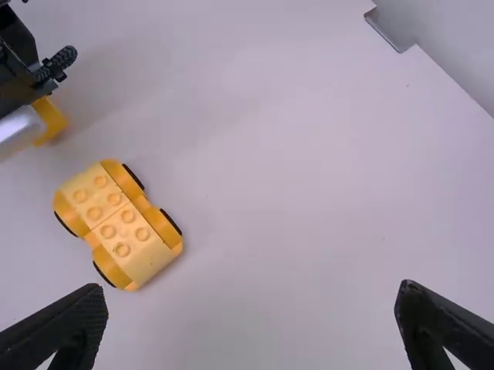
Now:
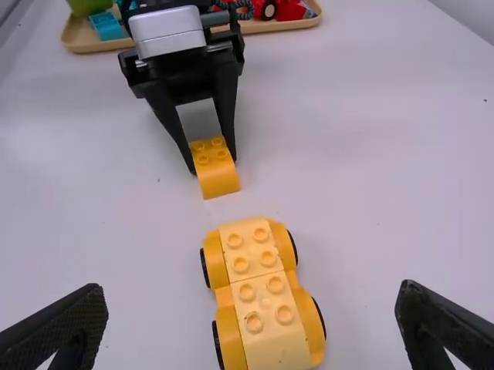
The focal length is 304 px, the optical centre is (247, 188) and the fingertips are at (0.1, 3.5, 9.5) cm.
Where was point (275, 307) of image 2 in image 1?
[133, 232]
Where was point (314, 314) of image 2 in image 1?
[165, 221]
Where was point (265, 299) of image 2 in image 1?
[123, 230]
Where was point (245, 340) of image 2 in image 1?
[120, 263]
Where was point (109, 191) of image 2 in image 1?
out of view
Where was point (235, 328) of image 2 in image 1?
[110, 259]
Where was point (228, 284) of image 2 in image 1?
[90, 231]
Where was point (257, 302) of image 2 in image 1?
[118, 235]
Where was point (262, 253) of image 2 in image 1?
[107, 196]
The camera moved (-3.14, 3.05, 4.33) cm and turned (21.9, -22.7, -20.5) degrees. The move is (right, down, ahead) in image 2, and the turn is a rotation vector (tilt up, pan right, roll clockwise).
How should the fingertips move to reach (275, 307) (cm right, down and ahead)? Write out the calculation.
In image 1: (133, 232)
Lens distortion: small
With the camera's turn undone = (133, 232) rotated by (-21.9, 22.7, 20.5) degrees = (222, 329)
Shift in x = 222 − 275 = -53 px
Pixels from centre = 222 − 247 = -25 px
Depth = (focal length × move right − pixels from centre × move ahead) ÷ shift = (304 × (-3.14) − (-25) × 4.33) ÷ (-53) = (-954.56 − (-108.25)) ÷ (-53) = -846.31 ÷ (-53) = 16.0 cm
Right of the camera = (x − centre x) × depth ÷ focal length = (275 − 247) × 16.0 ÷ 304 = 1.5 cm
Down from the camera = (y − centre y) × depth ÷ focal length = (307 − 188) × 16.0 ÷ 304 = 6.3 cm
From the fingertips = (right, down, depth) − fingertips = (1.5, 6.3, 16.0) − (0.1, 3.5, 9.5) = (1.4, 2.8, 6.5) cm
Between the fingers? no
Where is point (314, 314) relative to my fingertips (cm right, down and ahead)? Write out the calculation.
In image 1: (165, 221)
Lens distortion: small
With the camera's turn undone = (165, 221) rotated by (-21.9, 22.7, 20.5) degrees = (255, 333)
Shift in x = 255 − 314 = -59 px
Pixels from centre = 255 − 247 = 8 px
Depth = (focal length × move right − pixels from centre × move ahead) ÷ shift = (304 × (-3.14) − 8 × 4.33) ÷ (-59) = (-954.56 − 34.64) ÷ (-59) = -989.2 ÷ (-59) = 16.8 cm
Right of the camera = (x − centre x) × depth ÷ focal length = (314 − 247) × 16.8 ÷ 304 = 3.7 cm
Down from the camera = (y − centre y) × depth ÷ focal length = (314 − 188) × 16.8 ÷ 304 = 7.0 cm
From the fingertips = (right, down, depth) − fingertips = (3.7, 7.0, 16.8) − (0.1, 3.5, 9.5) = (3.6, 3.5, 7.3) cm
Between the fingers? no
